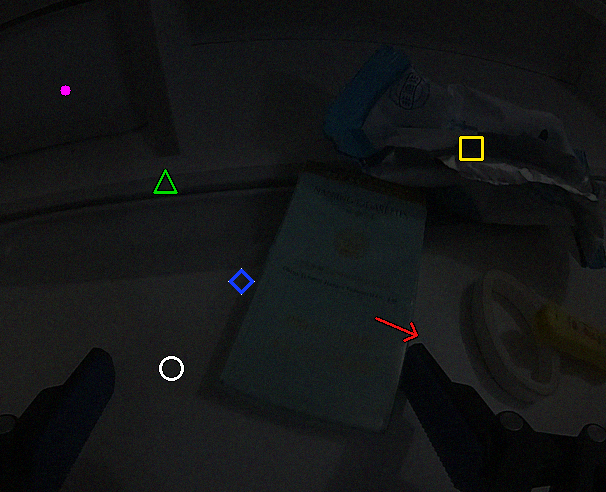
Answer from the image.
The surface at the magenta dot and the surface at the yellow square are seven inches apart.
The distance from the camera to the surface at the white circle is four inches.
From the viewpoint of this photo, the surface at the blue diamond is five inches away.
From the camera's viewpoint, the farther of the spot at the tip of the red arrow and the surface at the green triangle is the surface at the green triangle.
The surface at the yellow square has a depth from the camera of five inches.
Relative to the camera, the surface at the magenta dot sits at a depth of five inches.
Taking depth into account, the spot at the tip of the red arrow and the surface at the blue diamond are three inches apart.
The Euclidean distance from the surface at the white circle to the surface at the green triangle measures three inches.
